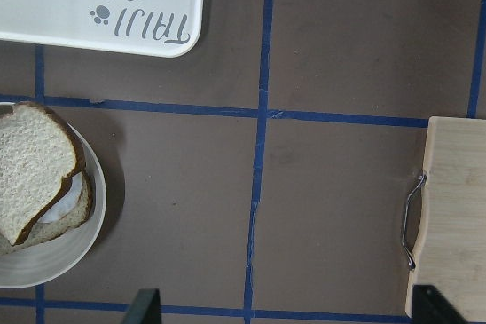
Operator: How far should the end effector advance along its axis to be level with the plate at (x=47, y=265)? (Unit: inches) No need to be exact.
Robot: 11
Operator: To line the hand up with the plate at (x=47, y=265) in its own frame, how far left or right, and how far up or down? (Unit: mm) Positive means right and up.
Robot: -244, -108
